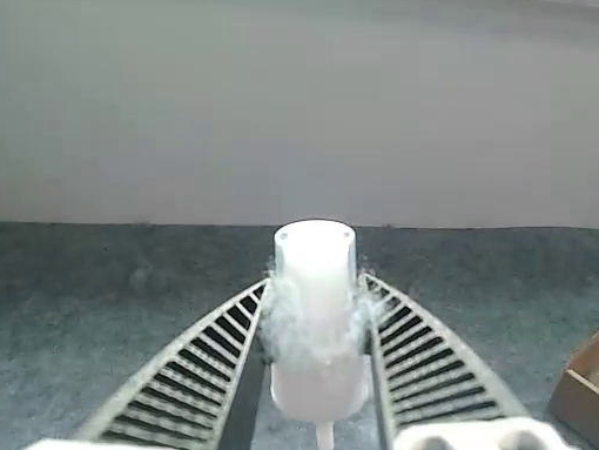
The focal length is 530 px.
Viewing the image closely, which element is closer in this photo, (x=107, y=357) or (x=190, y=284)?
(x=107, y=357)

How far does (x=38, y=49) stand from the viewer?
1.323 feet

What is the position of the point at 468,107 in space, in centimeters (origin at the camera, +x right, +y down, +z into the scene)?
(15.5, -10.8, 48.5)

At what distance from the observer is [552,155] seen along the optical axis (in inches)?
20.88

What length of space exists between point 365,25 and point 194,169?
19.3 cm

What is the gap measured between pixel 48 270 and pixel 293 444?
0.251 m

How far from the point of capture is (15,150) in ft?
1.448

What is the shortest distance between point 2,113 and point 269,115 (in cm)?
21.3

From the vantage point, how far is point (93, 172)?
462 millimetres

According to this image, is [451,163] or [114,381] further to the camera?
[451,163]

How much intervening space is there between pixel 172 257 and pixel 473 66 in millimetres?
317

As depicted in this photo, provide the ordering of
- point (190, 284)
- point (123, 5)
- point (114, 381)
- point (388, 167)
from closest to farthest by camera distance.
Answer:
point (114, 381), point (123, 5), point (190, 284), point (388, 167)

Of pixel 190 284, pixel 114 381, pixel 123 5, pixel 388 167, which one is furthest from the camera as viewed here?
pixel 388 167

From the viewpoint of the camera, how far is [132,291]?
0.434 metres

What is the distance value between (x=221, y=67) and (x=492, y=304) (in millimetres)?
314

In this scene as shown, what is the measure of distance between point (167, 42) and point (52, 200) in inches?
6.87

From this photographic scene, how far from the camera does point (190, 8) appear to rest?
15.90 inches

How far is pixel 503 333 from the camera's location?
1.462ft

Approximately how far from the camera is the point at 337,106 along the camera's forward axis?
0.465 metres

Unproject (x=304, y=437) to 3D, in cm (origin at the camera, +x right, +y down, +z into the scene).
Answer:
(0.3, 13.4, 33.9)

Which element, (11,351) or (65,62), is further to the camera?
(65,62)

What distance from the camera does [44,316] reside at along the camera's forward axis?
40.0 cm

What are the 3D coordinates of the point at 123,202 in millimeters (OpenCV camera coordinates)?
(-159, -20, 482)
